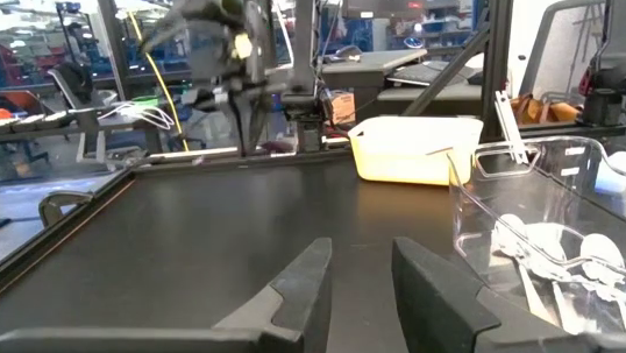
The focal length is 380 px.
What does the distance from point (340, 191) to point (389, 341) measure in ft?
1.04

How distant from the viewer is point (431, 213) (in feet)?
1.61

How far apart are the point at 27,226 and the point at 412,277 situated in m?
3.44

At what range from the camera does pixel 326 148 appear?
2.543 feet

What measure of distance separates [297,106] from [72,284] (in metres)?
0.45

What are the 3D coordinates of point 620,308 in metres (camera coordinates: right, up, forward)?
(0.257, -0.110, 0.300)

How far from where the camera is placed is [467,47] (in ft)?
2.25

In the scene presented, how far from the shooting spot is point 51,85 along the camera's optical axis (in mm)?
3233

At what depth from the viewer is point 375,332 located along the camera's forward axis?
0.31 m

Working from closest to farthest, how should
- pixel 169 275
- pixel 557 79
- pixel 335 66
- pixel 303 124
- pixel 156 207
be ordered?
pixel 169 275 → pixel 156 207 → pixel 303 124 → pixel 335 66 → pixel 557 79

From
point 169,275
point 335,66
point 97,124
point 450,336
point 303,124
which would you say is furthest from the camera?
point 97,124

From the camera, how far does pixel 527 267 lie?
0.36 meters

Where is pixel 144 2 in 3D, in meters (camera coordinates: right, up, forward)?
(-1.471, 1.519, 3.369)

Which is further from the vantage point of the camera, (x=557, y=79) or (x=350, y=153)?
(x=557, y=79)

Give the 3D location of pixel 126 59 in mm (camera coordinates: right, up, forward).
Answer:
(-1679, 1047, 3458)

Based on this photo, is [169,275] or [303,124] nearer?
[169,275]

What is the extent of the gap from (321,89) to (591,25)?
980 mm

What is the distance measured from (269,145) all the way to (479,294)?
756mm

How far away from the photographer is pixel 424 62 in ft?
4.44

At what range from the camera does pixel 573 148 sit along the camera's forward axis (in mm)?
726

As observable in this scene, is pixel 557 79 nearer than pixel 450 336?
No

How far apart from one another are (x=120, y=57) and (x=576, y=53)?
3.44 meters

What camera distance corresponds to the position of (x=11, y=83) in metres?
3.46
